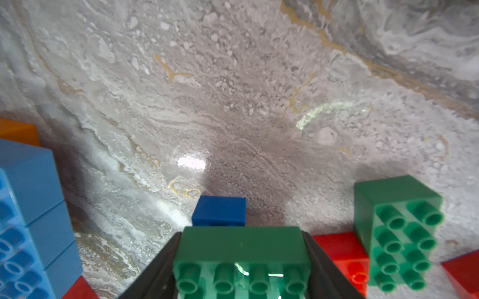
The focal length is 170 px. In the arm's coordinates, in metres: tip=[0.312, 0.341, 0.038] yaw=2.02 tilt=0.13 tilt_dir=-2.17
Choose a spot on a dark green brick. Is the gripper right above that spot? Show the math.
Dark green brick: at (241, 250)
Going straight down, the gripper lands at: (240, 242)
Gap right in the image ≈ 0.002 m
Gap up in the image ≈ 0.010 m, ignoring height (the point only appears below the landing spot because of the viewpoint)
Image right, in the arm's axes = (cos(yaw), sin(yaw)) = (cos(2.02), sin(2.02)) = (-0.434, 0.901)
Image up, in the arm's axes = (-sin(yaw), cos(yaw)) = (-0.901, -0.434)
Move = gap right × image right + gap up × image up = 0.002 × (-0.434, 0.901) + 0.010 × (-0.901, -0.434) = (-0.010, -0.003) m
Goal = tip + move = (0.312, 0.341) + (-0.010, -0.003) = (0.302, 0.338) m
Distance to move = √((-0.010)² + (-0.003)²) = 0.010 m
Lined up (within 0.02 m)? 0.010 < 0.02, so yes
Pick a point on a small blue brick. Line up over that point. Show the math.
Small blue brick: at (218, 210)
Going straight down, the gripper lands at: (240, 242)
Gap right in the image ≈ -0.014 m
Gap up in the image ≈ 0.010 m
Image right, in the arm's axes = (cos(yaw), sin(yaw)) = (cos(2.02), sin(2.02)) = (-0.434, 0.901)
Image up, in the arm's axes = (-sin(yaw), cos(yaw)) = (-0.901, -0.434)
Move = gap right × image right + gap up × image up = -0.014 × (-0.434, 0.901) + 0.010 × (-0.901, -0.434) = (-0.003, -0.017) m
Goal = tip + move = (0.312, 0.341) + (-0.003, -0.017) = (0.309, 0.324) m
Distance to move = √((-0.003)² + (-0.017)²) = 0.017 m
Lined up before the move (within 0.02 m)? 0.017 < 0.02, so yes
